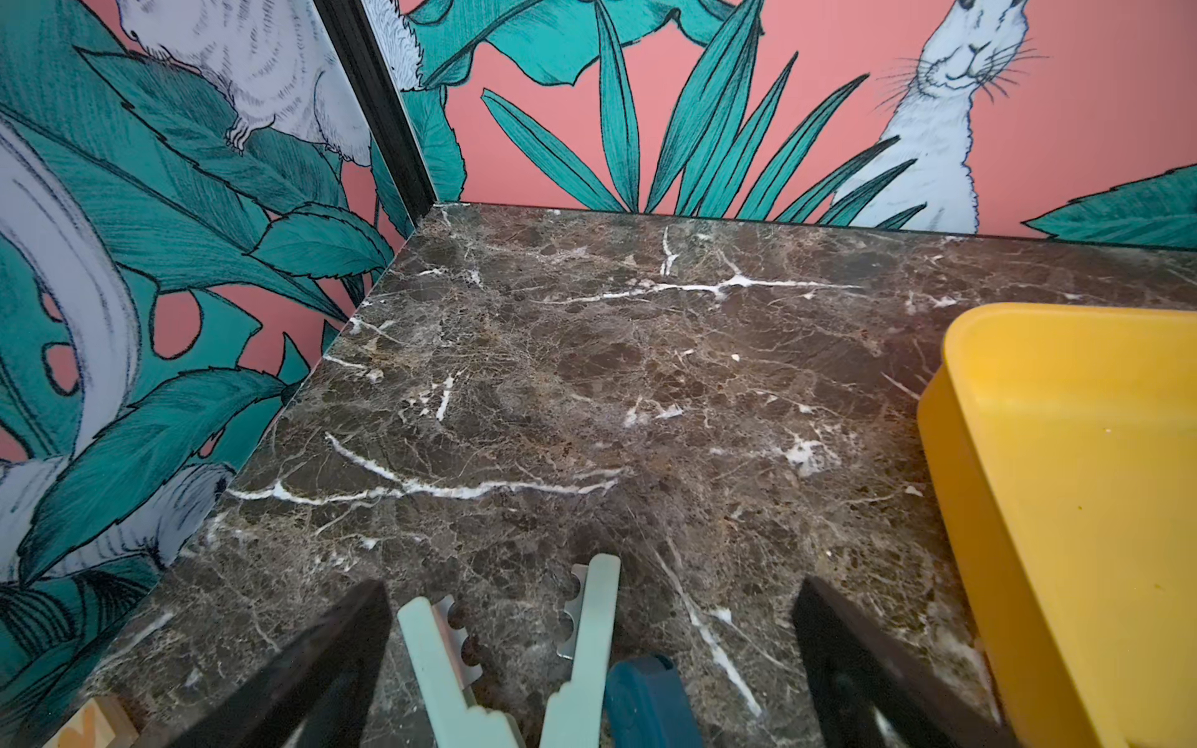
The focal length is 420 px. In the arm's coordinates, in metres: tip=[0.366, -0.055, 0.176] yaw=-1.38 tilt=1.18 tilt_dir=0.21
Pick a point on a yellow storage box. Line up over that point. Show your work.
Yellow storage box: pixel (1057, 409)
Going straight down, the gripper lands at: (606, 678)
Gap right in the image ≈ 0.301 m
Gap up in the image ≈ 0.132 m
Image right, in the arm's axes = (cos(yaw), sin(yaw)) = (cos(-1.38), sin(-1.38)) = (0.190, -0.982)
Image up, in the arm's axes = (-sin(yaw), cos(yaw)) = (0.982, 0.190)
Move = gap right * image right + gap up * image up = 0.301 * (0.190, -0.982) + 0.132 * (0.982, 0.190) = (0.187, -0.271) m
New position = tip + move = (0.366, -0.055) + (0.187, -0.271) = (0.553, -0.326) m
Length of the move = sqrt(0.187^2 + (-0.271)^2) = 0.329 m
Already lined up (within 0.02 m)? 0.329 >= 0.02, so no
